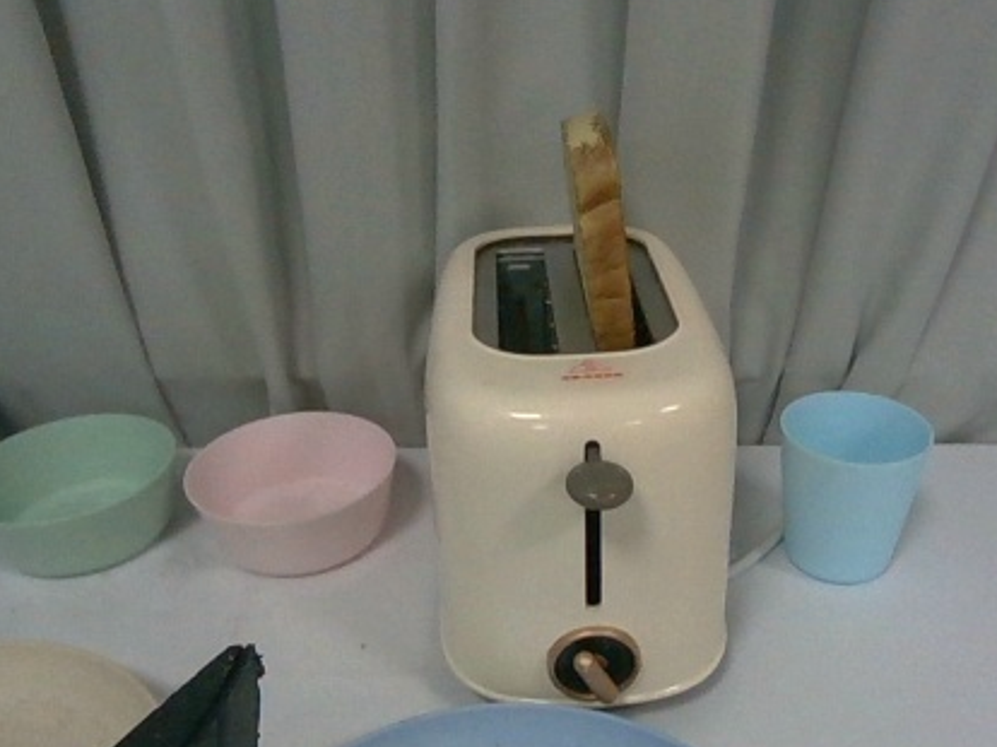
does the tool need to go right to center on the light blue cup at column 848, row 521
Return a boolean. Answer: true
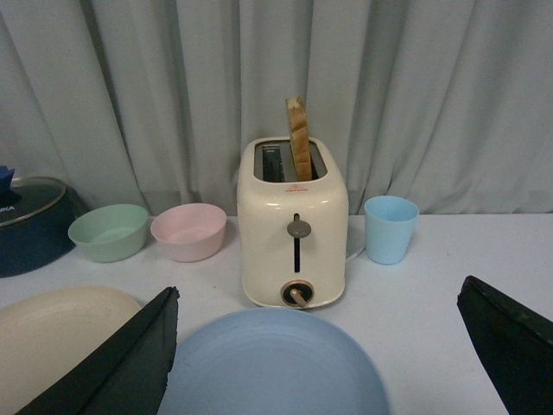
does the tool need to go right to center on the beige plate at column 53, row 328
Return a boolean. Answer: false
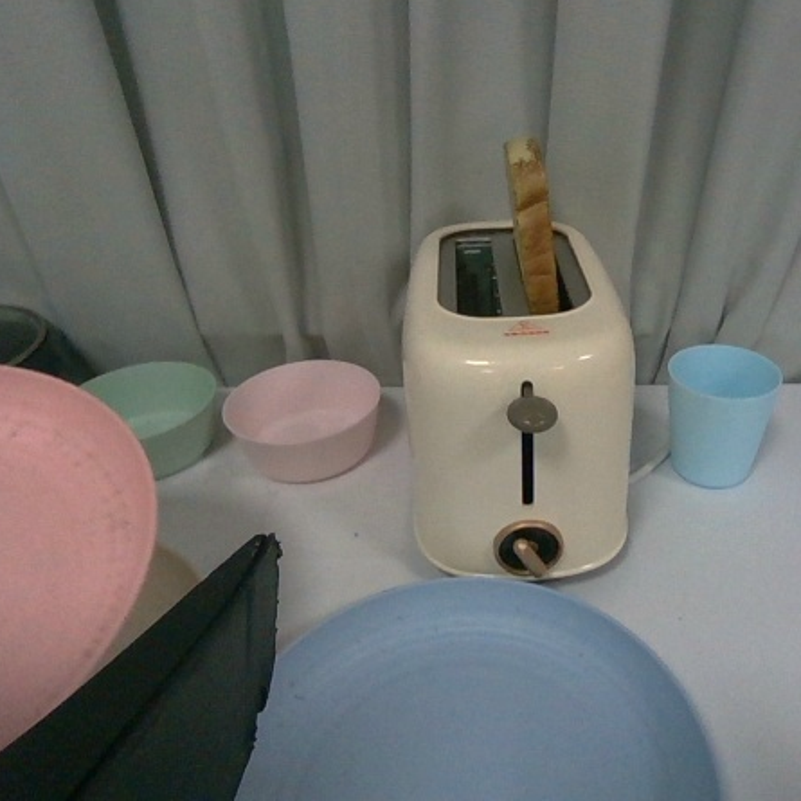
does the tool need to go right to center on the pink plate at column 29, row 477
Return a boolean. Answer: false
